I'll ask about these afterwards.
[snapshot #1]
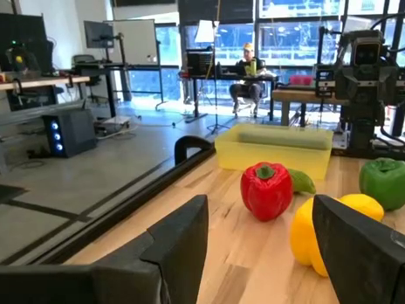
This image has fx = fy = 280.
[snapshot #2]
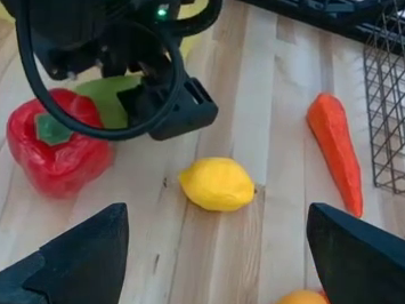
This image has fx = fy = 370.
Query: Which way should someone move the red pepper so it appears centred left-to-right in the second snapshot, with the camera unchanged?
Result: Right
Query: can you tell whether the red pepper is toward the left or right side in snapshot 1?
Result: Right
